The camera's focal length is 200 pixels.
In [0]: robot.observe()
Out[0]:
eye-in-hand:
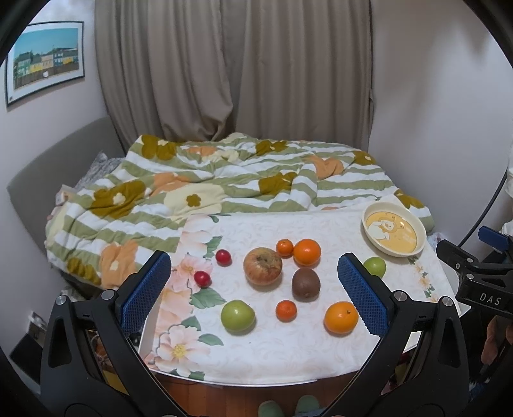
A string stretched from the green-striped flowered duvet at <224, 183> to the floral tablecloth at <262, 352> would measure 79.3 cm.
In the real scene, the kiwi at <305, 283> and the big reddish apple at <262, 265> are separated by 8.2 cm, point to point.
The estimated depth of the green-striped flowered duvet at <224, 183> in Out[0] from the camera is 95.0 cm.
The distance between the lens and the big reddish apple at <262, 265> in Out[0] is 32.0 cm.
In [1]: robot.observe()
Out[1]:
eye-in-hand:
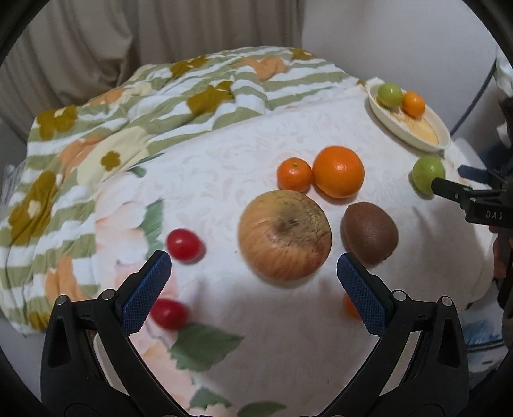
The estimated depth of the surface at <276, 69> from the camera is 74.7 cm.
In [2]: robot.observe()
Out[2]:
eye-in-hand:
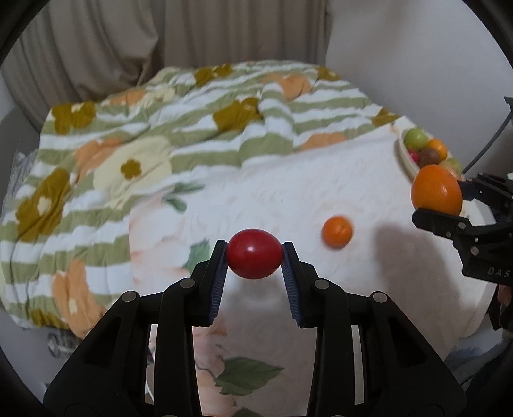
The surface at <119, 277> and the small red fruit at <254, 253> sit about 44.0 cm from each other.
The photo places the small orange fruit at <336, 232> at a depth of 19.8 cm.
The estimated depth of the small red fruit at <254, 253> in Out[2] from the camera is 9.9 cm.
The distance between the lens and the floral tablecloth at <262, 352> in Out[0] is 24.0 cm.
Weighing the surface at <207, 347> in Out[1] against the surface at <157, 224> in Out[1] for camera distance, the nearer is the surface at <207, 347> in Out[1].
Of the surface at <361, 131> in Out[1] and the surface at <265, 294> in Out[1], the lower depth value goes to the surface at <265, 294> in Out[1].
